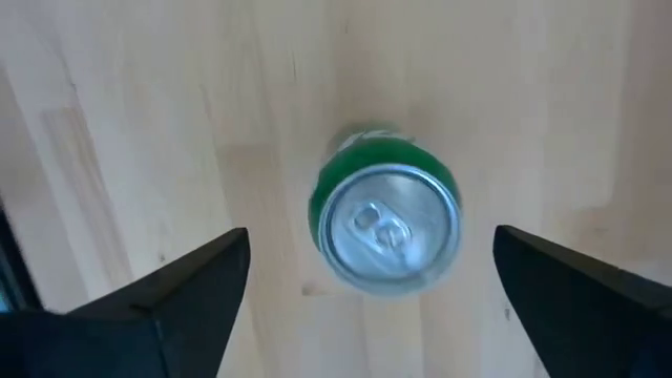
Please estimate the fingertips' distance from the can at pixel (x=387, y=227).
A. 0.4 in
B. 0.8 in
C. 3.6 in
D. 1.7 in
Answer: B
